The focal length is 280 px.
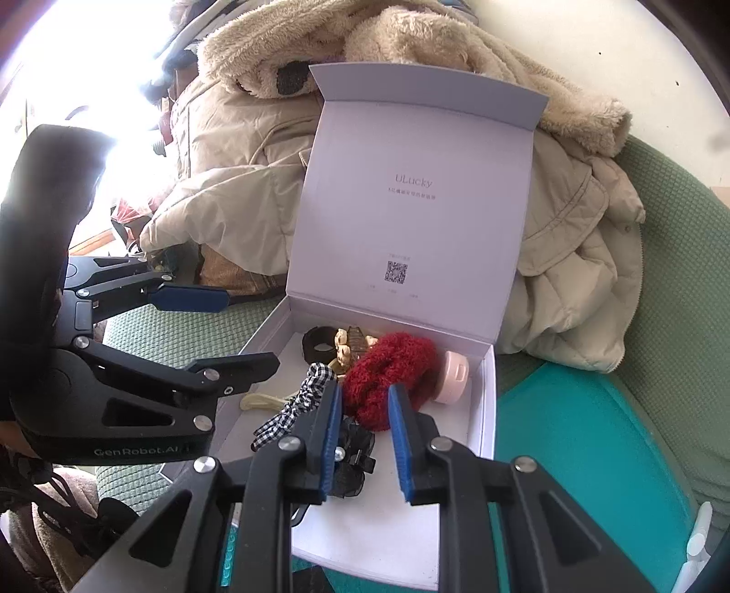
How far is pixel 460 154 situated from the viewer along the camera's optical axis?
0.743 ft

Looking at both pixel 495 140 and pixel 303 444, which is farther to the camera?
pixel 495 140

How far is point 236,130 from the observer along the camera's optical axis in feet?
0.909

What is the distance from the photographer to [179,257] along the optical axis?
0.414m

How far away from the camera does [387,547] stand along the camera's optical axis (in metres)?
0.165

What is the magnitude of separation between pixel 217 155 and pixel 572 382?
0.554 m

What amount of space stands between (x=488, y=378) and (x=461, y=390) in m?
0.030

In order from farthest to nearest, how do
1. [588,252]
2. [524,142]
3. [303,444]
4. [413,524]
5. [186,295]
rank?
[588,252], [524,142], [413,524], [186,295], [303,444]

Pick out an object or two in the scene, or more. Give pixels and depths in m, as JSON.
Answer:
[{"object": "pink round case", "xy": [451, 376], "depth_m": 0.237}, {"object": "red fluffy scrunchie", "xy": [388, 374], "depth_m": 0.219}, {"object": "black bow", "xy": [350, 460], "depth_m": 0.193}]

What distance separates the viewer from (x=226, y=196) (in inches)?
9.93

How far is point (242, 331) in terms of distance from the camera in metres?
0.333

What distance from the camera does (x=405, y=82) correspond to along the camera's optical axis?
0.641ft

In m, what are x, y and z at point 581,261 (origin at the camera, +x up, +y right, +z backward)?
(0.065, 0.265, -0.257)

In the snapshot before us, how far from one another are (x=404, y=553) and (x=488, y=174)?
1.115ft

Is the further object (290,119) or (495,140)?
(290,119)

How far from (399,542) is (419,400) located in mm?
132

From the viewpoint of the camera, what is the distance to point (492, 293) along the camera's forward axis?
0.246m

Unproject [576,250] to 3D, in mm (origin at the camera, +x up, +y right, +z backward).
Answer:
(84, 274, -273)
